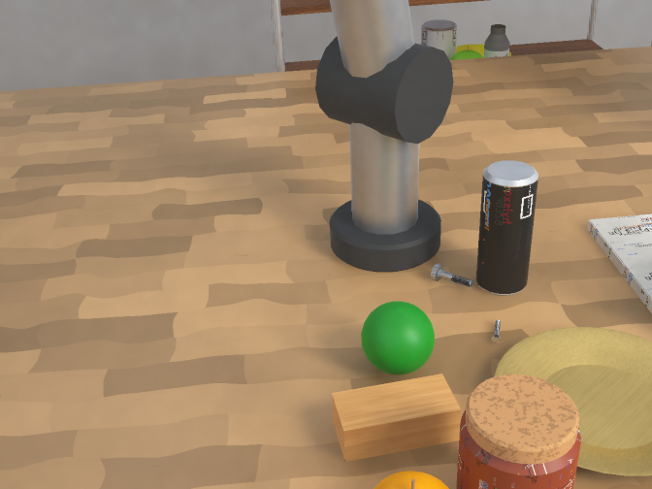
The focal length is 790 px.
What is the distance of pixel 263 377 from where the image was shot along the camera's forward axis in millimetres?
725

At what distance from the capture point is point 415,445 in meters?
0.641

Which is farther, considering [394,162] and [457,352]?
[394,162]

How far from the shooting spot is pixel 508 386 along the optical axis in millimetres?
545

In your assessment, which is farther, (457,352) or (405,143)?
(405,143)

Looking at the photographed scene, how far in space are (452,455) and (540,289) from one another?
25.9 centimetres

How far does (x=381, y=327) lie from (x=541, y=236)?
1.042 feet

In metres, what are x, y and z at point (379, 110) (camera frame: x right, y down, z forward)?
(0.053, -0.132, 0.770)

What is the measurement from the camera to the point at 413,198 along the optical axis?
0.863m

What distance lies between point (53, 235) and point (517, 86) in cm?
79.8

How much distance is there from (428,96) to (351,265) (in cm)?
20.5

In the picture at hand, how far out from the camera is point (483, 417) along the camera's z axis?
521mm

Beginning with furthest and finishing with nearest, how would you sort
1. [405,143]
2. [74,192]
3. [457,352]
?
[74,192], [405,143], [457,352]

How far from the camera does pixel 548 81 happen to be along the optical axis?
1.348 m

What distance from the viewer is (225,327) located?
0.794 meters

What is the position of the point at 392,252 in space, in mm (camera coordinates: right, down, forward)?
(72, 9, 849)

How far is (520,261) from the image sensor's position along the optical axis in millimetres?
795
